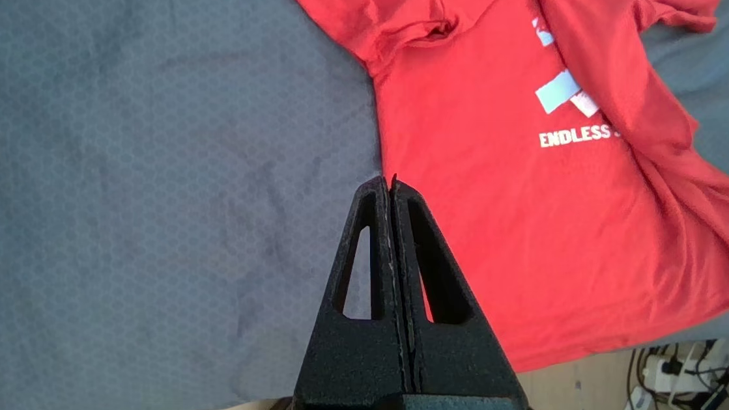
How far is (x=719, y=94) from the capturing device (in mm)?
420

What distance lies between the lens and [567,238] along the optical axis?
360 mm

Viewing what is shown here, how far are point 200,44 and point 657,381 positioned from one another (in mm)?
1447

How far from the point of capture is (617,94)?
0.351m

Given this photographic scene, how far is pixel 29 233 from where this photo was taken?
242 millimetres

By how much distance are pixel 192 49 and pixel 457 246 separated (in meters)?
0.228

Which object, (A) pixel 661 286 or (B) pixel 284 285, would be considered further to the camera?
(A) pixel 661 286

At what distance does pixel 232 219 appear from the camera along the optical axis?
0.274m

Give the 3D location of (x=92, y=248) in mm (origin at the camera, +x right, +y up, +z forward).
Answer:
(-164, -26, 249)

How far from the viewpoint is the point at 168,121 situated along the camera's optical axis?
0.256m

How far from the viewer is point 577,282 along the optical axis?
37.0 cm

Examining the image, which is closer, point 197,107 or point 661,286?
point 197,107

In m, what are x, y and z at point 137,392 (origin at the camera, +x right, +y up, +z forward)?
(-0.152, -0.125, 0.276)

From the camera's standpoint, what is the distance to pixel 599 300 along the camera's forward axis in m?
0.381

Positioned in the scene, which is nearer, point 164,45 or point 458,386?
point 458,386

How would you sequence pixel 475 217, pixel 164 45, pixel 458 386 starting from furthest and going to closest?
1. pixel 475 217
2. pixel 164 45
3. pixel 458 386

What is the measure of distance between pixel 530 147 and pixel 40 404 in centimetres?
39.0

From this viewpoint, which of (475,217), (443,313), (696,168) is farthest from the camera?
(696,168)

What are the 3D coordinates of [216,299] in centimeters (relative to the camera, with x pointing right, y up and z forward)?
(-9.8, -6.2, 27.6)

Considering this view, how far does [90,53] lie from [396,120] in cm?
19.5

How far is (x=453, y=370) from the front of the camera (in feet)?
0.243

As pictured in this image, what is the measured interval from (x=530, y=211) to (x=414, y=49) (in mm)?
157

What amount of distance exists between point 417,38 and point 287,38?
88mm
